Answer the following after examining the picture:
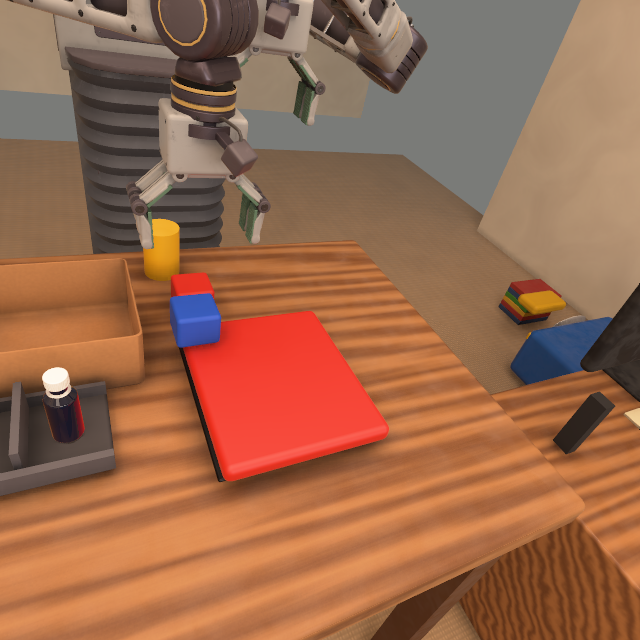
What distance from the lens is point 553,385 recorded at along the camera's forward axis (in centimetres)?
119.2

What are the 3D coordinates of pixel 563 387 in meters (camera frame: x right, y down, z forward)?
(0.635, 0.176, 1.194)

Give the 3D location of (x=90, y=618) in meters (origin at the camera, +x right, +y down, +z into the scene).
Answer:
(-0.207, 0.269, 0.412)

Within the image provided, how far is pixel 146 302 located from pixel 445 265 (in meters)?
2.273

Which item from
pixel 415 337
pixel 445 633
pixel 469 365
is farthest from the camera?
pixel 469 365

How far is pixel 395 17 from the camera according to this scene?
70.6cm

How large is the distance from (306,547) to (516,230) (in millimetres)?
2878

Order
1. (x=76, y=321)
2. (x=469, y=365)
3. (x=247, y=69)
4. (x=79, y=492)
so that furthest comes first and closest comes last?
(x=247, y=69) → (x=469, y=365) → (x=76, y=321) → (x=79, y=492)

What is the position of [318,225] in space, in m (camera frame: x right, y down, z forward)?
(-0.009, -0.587, 2.842)

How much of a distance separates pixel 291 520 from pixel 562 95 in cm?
287.6

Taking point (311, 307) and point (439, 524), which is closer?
point (439, 524)

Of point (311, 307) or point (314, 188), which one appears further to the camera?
point (314, 188)

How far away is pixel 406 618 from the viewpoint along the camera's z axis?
92.6cm

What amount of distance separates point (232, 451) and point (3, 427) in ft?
0.877

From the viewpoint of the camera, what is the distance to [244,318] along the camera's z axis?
0.774m

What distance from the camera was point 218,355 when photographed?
633mm

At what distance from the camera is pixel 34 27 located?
3439mm

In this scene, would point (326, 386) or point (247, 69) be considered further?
point (247, 69)

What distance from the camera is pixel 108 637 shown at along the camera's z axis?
403mm

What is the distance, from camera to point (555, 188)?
2662 mm

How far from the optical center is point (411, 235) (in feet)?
9.790

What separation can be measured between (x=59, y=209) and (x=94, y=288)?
2.073 meters

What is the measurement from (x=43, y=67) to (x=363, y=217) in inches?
112.37
